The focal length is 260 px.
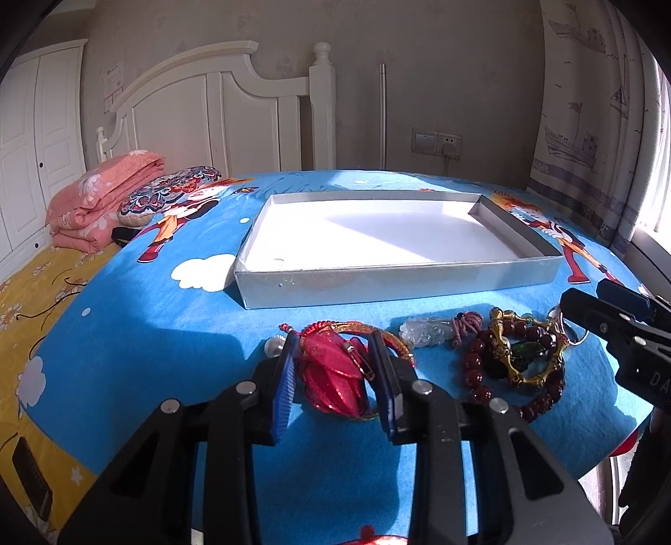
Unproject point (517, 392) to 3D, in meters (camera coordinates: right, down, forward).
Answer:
(0.107, 0.068, 0.112)

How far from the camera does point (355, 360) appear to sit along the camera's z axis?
106 millimetres

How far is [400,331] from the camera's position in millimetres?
149

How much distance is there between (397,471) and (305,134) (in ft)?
3.060

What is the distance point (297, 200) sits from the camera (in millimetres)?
305

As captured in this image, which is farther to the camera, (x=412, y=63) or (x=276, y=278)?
(x=412, y=63)

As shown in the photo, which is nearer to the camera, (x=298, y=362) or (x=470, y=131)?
(x=298, y=362)

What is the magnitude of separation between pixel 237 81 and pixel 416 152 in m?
0.716

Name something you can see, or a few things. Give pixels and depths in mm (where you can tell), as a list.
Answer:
- shallow white box [394,281]: 173 mm
- curtain [587,105]
- gold bamboo bangle [520,356]
- white headboard [218,113]: 796 mm
- patterned pillow [168,193]: 579 mm
- pale jade pendant [426,331]: 147 mm

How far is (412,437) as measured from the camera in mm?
64

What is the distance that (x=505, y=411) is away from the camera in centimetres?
5.9

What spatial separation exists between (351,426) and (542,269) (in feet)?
0.694

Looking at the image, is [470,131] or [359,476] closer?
[359,476]

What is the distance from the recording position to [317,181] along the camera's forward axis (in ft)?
1.491

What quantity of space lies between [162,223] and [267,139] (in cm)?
64.8

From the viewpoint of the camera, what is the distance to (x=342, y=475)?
0.089 m

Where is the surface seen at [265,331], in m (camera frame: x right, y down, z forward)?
(-0.045, 0.036, 0.163)

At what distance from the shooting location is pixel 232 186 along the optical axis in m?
0.442
